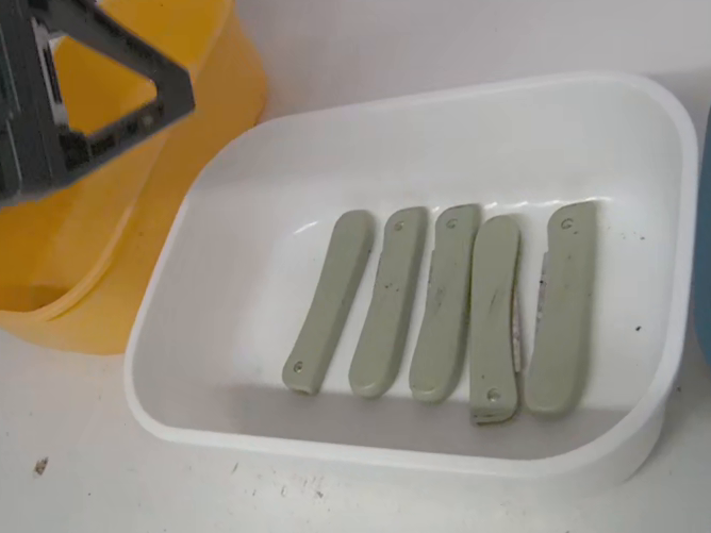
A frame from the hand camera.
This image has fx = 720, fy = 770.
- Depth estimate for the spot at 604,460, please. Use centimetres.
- I'd estimate 22.9 cm.
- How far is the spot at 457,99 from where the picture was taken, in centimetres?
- The camera is 32.7 cm from the spot at 457,99.
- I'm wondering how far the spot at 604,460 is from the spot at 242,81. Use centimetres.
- 31.4 cm or so.
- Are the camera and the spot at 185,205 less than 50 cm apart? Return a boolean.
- true
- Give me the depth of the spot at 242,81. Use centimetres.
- About 45.2 cm from the camera.
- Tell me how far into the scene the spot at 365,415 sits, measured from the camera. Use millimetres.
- The depth is 332 mm.
